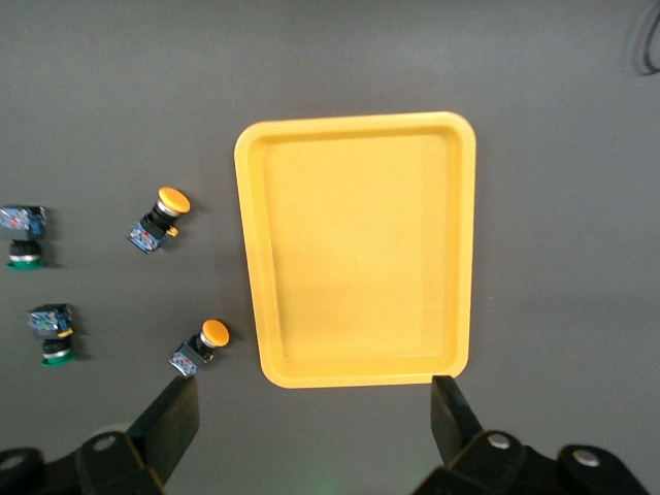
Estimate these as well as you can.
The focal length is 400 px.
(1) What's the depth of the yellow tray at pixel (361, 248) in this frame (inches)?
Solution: Looks like 19.5 inches.
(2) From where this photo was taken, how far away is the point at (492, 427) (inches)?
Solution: 22.5 inches from the camera.
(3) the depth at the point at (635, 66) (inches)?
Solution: About 17.1 inches.
